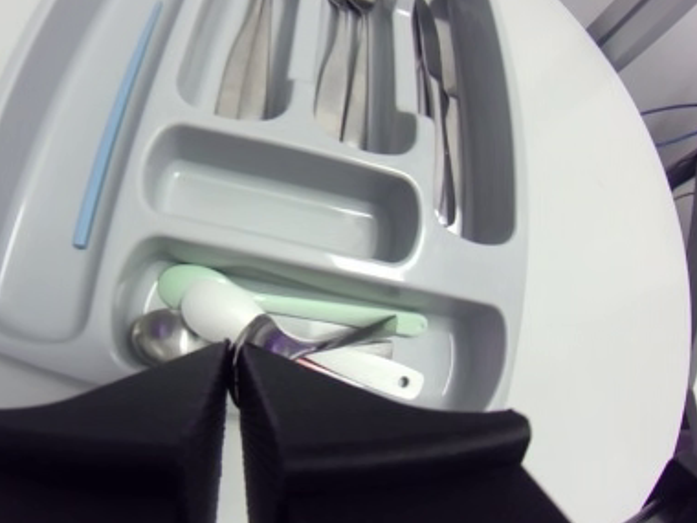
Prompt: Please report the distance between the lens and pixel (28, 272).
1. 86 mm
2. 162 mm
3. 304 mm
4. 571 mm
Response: 2. 162 mm

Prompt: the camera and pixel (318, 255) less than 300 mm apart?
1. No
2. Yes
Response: 2. Yes

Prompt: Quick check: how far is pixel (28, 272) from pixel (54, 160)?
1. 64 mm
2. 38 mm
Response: 1. 64 mm

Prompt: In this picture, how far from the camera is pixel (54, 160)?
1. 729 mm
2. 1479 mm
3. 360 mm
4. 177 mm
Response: 4. 177 mm

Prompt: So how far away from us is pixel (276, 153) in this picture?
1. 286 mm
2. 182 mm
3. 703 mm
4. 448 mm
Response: 2. 182 mm

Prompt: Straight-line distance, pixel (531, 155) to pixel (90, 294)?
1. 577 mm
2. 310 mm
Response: 2. 310 mm

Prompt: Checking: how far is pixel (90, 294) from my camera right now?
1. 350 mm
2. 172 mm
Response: 2. 172 mm

